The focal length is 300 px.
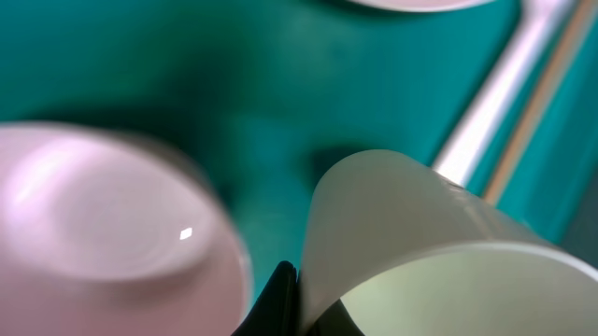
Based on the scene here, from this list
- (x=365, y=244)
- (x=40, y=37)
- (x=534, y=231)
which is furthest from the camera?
(x=534, y=231)

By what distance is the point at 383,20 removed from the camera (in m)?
0.13

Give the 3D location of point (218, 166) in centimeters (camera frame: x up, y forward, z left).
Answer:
(0.1, 14.4, 3.9)

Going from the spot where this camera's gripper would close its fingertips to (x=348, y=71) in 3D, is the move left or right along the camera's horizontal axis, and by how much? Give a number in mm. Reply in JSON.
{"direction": "right", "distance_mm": 23}

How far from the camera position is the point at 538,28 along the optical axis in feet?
0.45

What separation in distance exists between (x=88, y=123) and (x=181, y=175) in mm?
44

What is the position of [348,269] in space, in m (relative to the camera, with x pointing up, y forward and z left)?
(-0.022, 0.065, -0.010)

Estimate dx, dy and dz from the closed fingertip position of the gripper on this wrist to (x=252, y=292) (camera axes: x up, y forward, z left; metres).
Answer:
(-0.038, 0.079, 0.026)

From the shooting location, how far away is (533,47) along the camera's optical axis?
5.61 inches

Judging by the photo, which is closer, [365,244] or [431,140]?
[365,244]

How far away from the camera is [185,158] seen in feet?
0.46

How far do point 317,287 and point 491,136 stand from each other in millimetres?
142

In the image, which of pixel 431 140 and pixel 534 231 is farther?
pixel 534 231

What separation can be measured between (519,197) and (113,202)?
22.4cm

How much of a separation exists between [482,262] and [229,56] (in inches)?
4.87

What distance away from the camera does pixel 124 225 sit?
0.472 feet

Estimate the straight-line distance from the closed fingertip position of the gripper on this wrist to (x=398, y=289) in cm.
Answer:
5.4

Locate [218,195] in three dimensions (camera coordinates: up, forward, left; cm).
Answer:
(-1.3, 14.9, 4.0)

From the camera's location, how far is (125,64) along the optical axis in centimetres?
12.3

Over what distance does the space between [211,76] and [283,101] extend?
33 mm

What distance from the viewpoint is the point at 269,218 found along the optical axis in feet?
0.52

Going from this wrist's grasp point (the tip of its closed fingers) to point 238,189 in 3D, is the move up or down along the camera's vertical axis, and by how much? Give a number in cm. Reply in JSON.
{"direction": "up", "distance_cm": 2.3}

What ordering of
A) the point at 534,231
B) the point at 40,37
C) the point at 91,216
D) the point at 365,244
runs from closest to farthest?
the point at 365,244
the point at 40,37
the point at 91,216
the point at 534,231

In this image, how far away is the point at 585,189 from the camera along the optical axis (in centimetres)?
16.9

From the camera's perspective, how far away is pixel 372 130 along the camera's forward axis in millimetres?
151

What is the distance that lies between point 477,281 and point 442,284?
0.01 meters

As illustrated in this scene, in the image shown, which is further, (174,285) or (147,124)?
(174,285)
